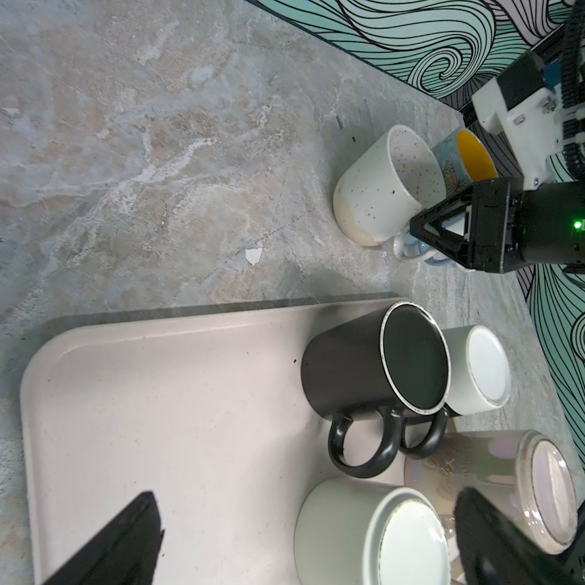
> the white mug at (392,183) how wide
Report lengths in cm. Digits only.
7.7
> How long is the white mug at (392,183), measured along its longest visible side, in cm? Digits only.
12.4
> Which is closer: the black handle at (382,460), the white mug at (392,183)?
black handle
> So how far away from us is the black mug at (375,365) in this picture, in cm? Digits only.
23.3
